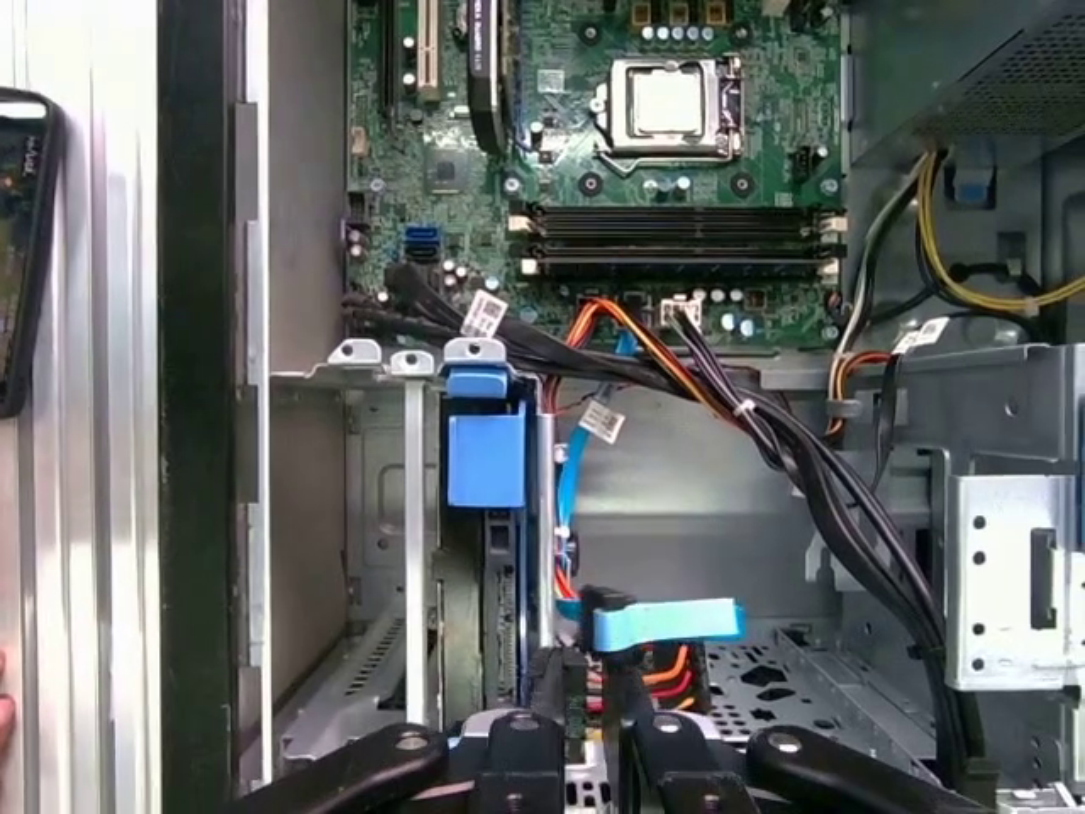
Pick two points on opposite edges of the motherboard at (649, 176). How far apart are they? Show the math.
Actual size ~ 24.5 cm
Opposite edges: (348, 176), (843, 176)
Size in the image = 843 - 348 = 495 px
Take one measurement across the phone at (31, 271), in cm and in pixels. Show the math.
Actual size ~ 13.9 cm
Opposite edges: (31, 94), (31, 368)
Size in the image = 368 - 94 = 274 px
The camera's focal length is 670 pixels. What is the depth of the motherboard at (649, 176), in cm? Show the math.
Distance from the camera = focal length * actual size / size in the image = 670 * 24.5 / 495 = 33.2 cm
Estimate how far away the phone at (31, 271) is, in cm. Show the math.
Distance from the camera = focal length * actual size / size in the image = 670 * 13.9 / 274 = 34.0 cm
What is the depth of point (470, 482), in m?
0.19
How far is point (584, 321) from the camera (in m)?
0.29
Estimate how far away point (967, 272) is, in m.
0.34
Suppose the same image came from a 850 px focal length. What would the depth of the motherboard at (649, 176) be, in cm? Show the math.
Distance from the camera = focal length * actual size / size in the image = 850 * 24.5 / 495 = 42.1 cm
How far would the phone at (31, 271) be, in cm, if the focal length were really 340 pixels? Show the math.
Distance from the camera = focal length * actual size / size in the image = 340 * 13.9 / 274 = 17.2 cm
